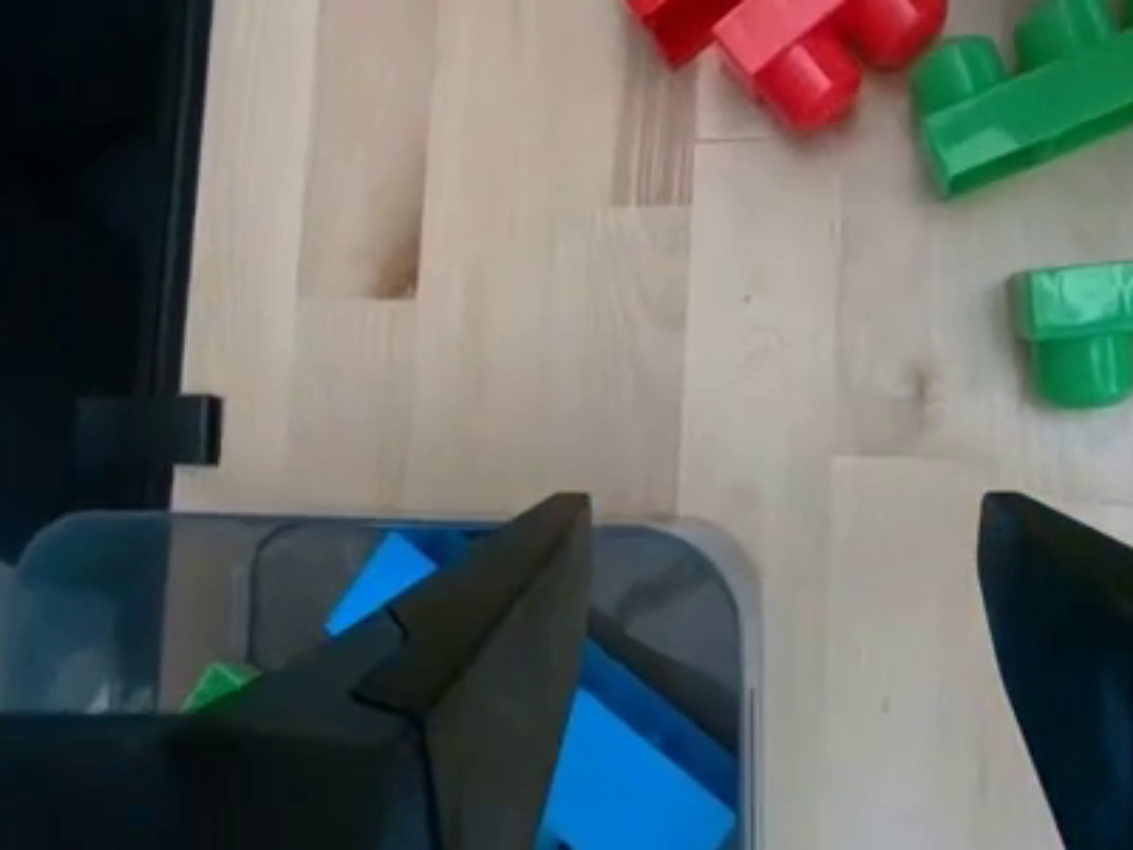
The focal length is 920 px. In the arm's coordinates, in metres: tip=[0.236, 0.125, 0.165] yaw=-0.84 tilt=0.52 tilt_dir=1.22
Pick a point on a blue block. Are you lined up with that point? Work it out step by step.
Blue block: pixel (641, 806)
Going straight down, the gripper lands at: (884, 484)
Error right in the picture ≈ -0.063 m
Error up in the picture ≈ -0.086 m
Picture right, in the arm's axes = (cos(yaw), sin(yaw)) = (cos(-0.84), sin(-0.84)) = (0.667, -0.745)
Picture up, in the arm's axes = (-sin(yaw), cos(yaw)) = (0.745, 0.667)
Move = error right · picture right + error up · picture up = -0.063 · (0.667, -0.745) + (-0.086) · (0.745, 0.667) = (-0.106, -0.010) m
New position = tip + move = (0.236, 0.125) + (-0.106, -0.010) = (0.130, 0.115) m
Distance to move = √((-0.106)² + (-0.010)²) = 0.106 m
Lined up (within 0.02 m)? 0.106 ≥ 0.02, so no
